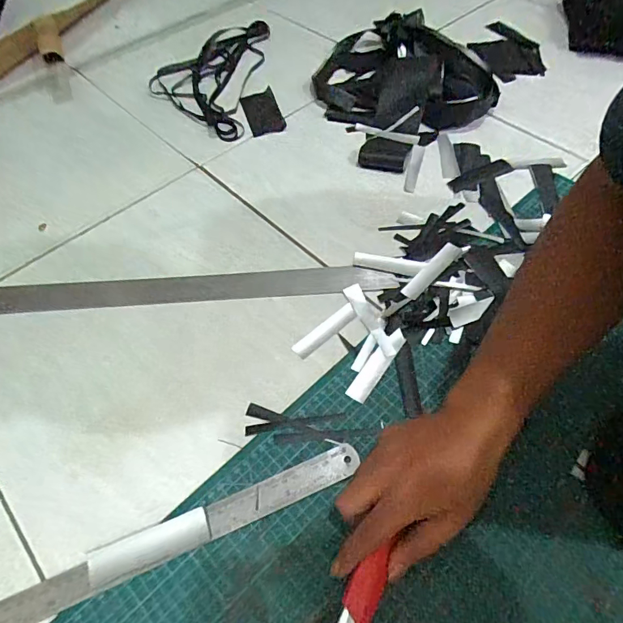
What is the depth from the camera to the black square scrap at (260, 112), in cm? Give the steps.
Edges: (254, 93), (271, 133)
True size across the line of sight ≈ 6.9 cm
Size in the image = sqrt((271 - 254)^2 + (133 - 93)^2) = 43 px
Focal length ≈ 440 px
Distance from the camera = focal length * true size / size in the image = 440 * 6.9 / 43 = 70.6 cm
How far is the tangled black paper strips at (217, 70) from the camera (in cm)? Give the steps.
Edges: (261, 20), (195, 120)
True size across the line of sight ≈ 20.8 cm
Size in the image = sqrt((261 - 195)^2 + (120 - 20)^2) = 120 px
Distance from the camera = focal length * true size / size in the image = 440 * 20.8 / 120 = 76.3 cm
